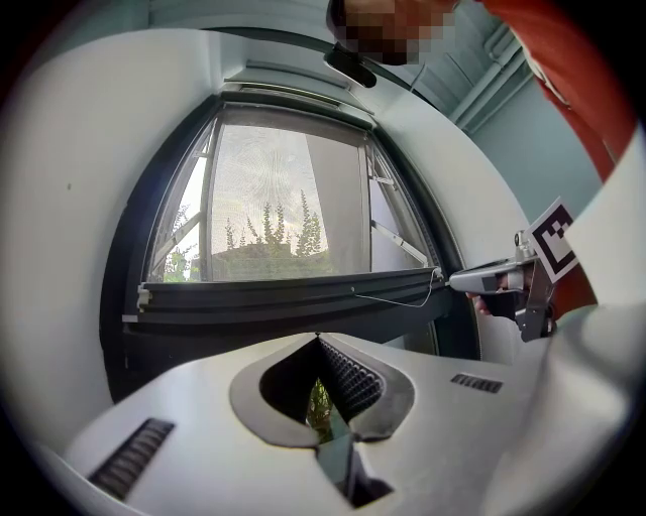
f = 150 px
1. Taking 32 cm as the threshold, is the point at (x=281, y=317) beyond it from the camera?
No
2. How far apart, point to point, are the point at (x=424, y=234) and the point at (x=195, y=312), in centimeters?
Around 56.8 cm
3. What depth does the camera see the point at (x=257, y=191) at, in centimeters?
Around 52.3 cm
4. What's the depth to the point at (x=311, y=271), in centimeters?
Around 60.5 cm
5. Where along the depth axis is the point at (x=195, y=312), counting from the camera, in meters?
Around 0.162 m
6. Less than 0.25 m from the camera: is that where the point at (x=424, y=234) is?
No
